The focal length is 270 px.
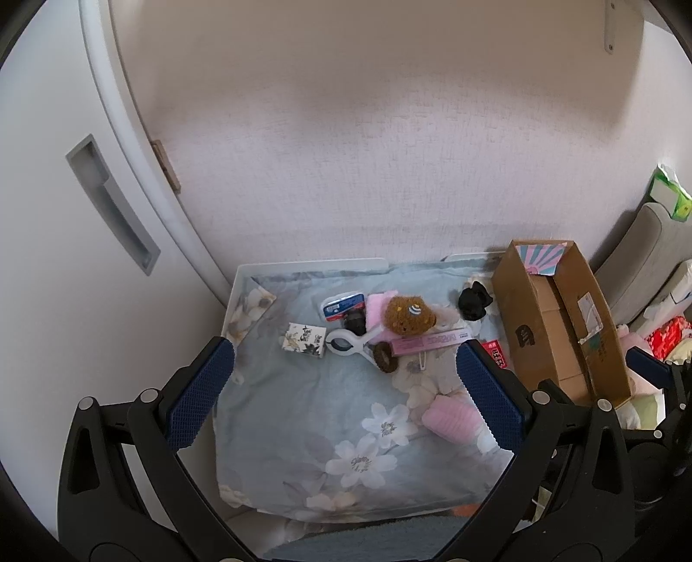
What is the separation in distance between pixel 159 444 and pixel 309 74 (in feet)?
1.035

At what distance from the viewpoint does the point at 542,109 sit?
0.818ft

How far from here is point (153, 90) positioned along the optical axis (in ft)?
0.650

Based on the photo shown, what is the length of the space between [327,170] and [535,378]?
41.6 centimetres

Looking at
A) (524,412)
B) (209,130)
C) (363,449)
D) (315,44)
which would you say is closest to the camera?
(524,412)

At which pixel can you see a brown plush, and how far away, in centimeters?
[409,316], 36.5 centimeters

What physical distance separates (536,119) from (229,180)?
444 mm

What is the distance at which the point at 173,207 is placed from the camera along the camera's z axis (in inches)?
13.28

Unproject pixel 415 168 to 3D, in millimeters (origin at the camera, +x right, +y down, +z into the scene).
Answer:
(94, -145, 337)

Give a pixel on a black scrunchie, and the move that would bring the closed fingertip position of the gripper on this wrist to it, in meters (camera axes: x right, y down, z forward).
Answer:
[473, 299], offset (0.213, 0.008, 0.282)

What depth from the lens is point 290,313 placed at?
0.462 metres

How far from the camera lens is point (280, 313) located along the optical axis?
1.523 feet

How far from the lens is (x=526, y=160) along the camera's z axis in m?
0.321

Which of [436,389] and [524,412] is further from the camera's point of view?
[436,389]

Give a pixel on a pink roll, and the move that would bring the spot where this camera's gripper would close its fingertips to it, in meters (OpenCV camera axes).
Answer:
(449,419), offset (0.151, 0.178, 0.198)

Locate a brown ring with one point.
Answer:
[384,356]

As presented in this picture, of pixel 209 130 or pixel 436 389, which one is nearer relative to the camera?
pixel 209 130

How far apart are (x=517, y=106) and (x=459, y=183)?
0.500ft

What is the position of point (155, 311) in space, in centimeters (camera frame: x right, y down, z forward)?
(-29.1, 5.6, 33.2)

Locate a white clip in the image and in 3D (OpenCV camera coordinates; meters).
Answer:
[346, 343], at (0.000, 0.110, 0.418)

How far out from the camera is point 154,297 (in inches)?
13.04

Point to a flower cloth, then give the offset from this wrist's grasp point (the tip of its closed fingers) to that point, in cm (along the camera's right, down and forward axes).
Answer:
[346,432], offset (0.0, 19.0, 20.2)

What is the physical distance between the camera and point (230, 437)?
325 millimetres
